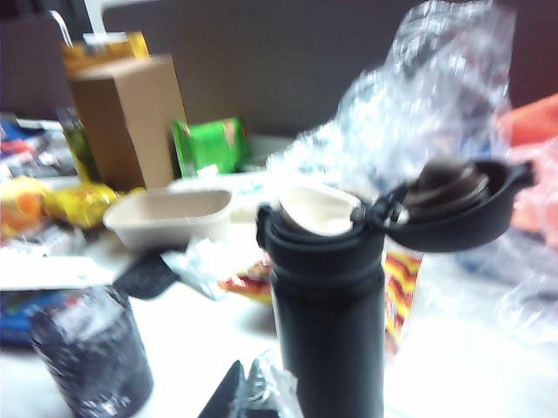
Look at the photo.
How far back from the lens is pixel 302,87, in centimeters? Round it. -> 78
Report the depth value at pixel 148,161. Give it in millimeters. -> 683
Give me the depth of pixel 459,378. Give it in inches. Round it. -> 14
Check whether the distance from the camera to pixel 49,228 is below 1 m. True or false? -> true
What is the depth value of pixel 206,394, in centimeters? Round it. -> 36
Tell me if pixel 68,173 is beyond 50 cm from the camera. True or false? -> true
